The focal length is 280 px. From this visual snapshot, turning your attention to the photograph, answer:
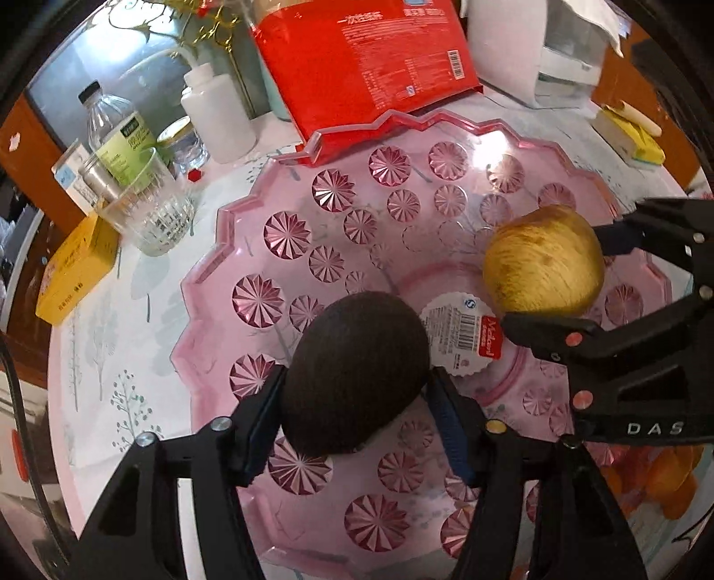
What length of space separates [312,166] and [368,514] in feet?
0.619

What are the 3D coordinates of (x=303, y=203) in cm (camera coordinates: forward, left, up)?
(15.8, 3.2, 6.1)

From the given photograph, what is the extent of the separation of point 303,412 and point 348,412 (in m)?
0.015

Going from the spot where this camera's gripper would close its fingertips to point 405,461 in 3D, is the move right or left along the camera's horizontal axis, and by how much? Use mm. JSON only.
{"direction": "right", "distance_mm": 25}

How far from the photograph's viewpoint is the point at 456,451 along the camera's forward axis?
0.232 feet

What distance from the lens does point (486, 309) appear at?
160mm

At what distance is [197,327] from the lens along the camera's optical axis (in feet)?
0.365

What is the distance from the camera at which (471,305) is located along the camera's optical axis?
163 millimetres

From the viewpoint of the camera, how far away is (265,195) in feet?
0.477

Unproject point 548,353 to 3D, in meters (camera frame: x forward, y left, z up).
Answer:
(0.091, -0.079, -0.021)

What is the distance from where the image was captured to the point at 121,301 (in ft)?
0.690

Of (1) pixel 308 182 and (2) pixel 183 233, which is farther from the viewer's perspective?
(2) pixel 183 233

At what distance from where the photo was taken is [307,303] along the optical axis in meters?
0.155

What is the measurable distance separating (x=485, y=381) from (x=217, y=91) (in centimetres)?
35.1

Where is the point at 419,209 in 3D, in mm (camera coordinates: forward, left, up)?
(179, -44, 65)

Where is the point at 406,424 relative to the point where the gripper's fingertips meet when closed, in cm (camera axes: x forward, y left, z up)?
(0.4, -2.7, -3.0)

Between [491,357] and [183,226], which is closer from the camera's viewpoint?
[491,357]

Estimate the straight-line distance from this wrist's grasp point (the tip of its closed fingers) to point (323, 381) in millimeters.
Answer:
48

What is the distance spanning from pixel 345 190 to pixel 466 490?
18.5cm

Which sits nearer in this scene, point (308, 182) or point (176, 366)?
point (176, 366)

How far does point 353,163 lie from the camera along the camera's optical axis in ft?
0.540

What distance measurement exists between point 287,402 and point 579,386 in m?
0.099

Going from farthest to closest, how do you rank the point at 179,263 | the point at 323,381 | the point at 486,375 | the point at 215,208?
1. the point at 215,208
2. the point at 179,263
3. the point at 486,375
4. the point at 323,381

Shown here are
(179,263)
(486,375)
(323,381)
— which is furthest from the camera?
(179,263)

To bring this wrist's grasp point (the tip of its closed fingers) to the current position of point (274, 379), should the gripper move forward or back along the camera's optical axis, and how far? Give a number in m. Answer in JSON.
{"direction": "back", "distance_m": 0.035}

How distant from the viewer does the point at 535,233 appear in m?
0.102

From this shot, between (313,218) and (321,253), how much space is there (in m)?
0.023
